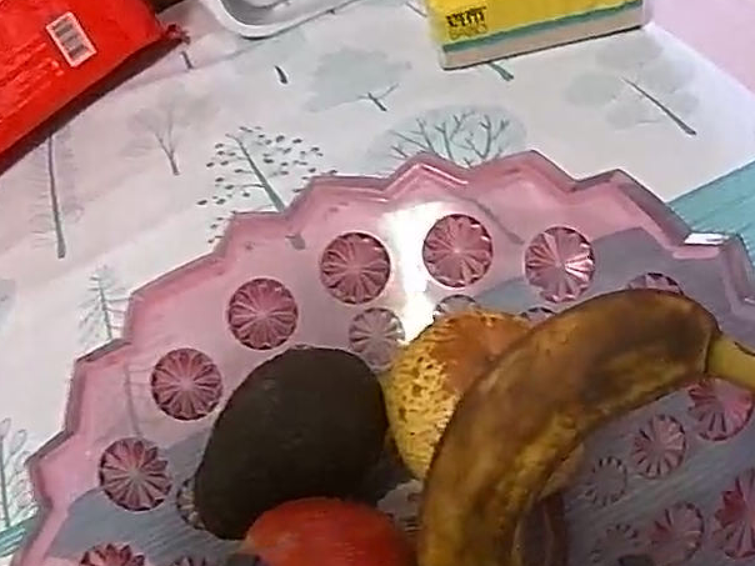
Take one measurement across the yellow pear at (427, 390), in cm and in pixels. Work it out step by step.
Actual span ≈ 5.5 cm
Edge pixels: (392, 440), (486, 310)
Span in pixels = sqrt((486 - 392)^2 + (440 - 310)^2) = 160 px
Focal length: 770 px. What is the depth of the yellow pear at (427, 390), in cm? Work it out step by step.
Distance = focal length * actual span / span in pixels = 770 * 5.5 / 160 = 26.5 cm
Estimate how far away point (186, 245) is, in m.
0.416
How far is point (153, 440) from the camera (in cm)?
28.4
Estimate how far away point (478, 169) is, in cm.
29.8
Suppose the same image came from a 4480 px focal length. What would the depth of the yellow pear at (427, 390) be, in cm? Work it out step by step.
Distance = focal length * actual span / span in pixels = 4480 * 5.5 / 160 = 154.0 cm
